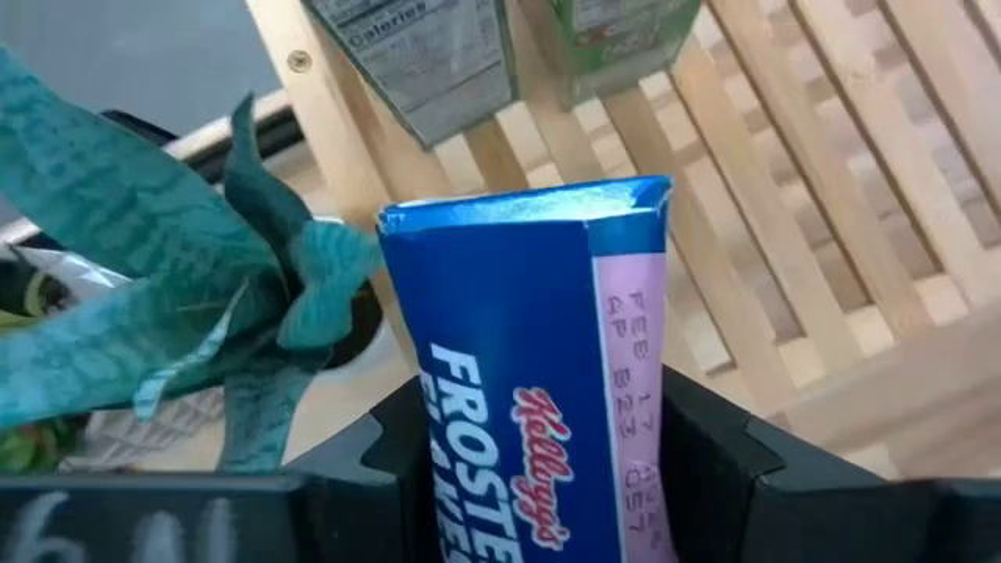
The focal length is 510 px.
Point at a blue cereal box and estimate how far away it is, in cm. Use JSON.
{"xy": [526, 268], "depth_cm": 5.8}
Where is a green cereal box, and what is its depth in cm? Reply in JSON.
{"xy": [429, 49], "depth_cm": 12.7}
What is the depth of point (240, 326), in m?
0.214
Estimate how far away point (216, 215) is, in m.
0.211
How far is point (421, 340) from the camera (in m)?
0.064
